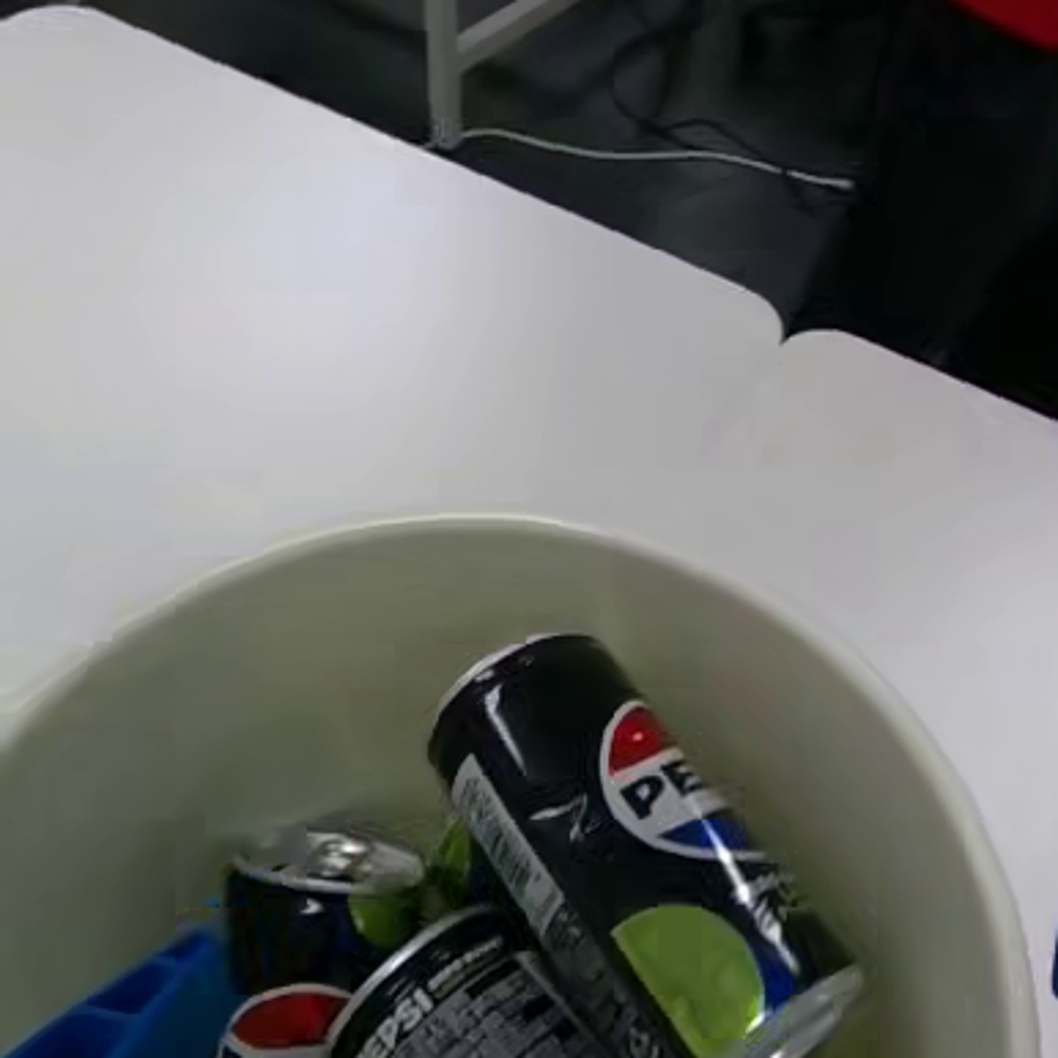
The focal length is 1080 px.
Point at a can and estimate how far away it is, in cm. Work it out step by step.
Pixel: (645, 897)
Opposite edges: (541, 944), (727, 807)
Apparent size = sqrt((727 - 541)**2 + (944 - 807)**2) = 231 px
Real size ~ 5.0 cm
Distance from the camera = focal length * real size / apparent size = 1080 * 5.0 / 231 = 23.4 cm
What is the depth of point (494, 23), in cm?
181.8
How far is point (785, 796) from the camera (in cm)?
26.5
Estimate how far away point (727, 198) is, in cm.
182.4
